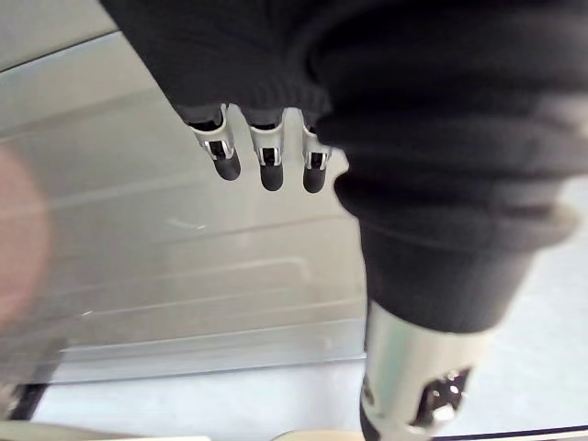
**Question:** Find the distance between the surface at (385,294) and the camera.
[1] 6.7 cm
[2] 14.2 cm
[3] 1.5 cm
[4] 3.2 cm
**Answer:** 1

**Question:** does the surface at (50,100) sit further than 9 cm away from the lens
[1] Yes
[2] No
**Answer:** 1

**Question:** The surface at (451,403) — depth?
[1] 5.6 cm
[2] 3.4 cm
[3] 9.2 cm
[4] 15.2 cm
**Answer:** 3

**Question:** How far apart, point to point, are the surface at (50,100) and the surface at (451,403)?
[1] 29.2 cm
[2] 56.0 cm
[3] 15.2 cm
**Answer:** 1

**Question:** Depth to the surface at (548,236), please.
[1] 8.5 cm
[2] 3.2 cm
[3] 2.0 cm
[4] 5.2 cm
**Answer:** 4

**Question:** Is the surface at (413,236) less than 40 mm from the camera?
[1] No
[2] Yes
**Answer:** 1

